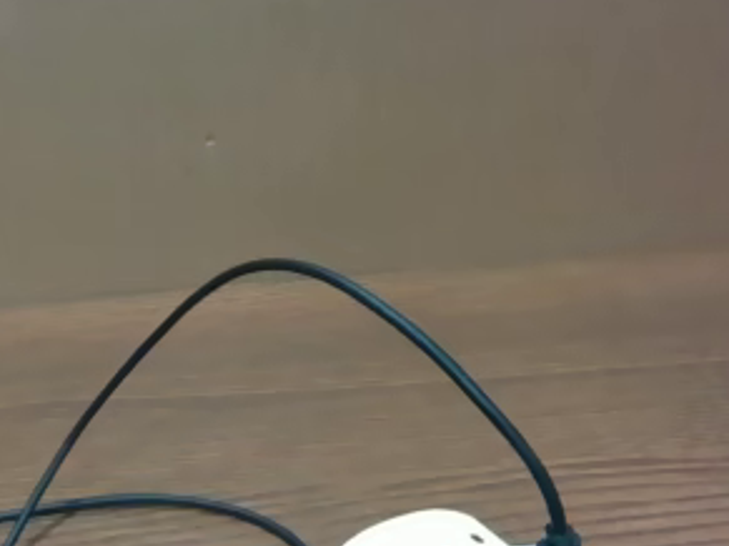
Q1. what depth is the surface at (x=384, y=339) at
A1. Estimated at 54.6 centimeters.

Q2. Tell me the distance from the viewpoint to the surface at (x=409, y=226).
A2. It's about 63.9 centimeters away.

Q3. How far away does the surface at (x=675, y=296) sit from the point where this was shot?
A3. I'd estimate 60.5 centimeters.

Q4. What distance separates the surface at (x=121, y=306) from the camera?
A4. Around 59.2 centimeters.

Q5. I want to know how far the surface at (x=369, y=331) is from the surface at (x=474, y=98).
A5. Around 18.6 centimeters.

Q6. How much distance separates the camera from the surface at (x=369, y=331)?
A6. 55.7 centimeters from the camera.

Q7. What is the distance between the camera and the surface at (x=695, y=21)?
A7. 62.1 centimeters, roughly.

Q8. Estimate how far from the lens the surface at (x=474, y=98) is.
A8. 61.2 centimeters.

